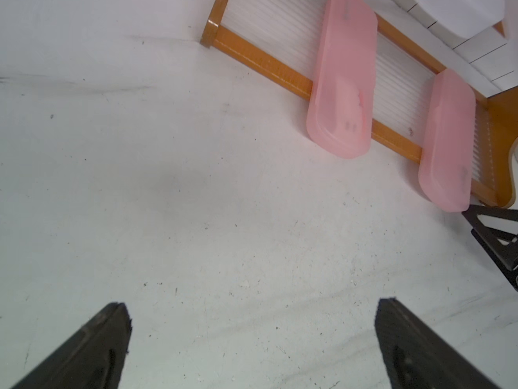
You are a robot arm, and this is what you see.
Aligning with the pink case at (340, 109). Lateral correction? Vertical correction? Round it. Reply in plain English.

11 cm to the right and 1 cm up to line up with the pink case at (340, 109).

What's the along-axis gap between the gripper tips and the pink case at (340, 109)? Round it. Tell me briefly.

22 cm along the approach axis.

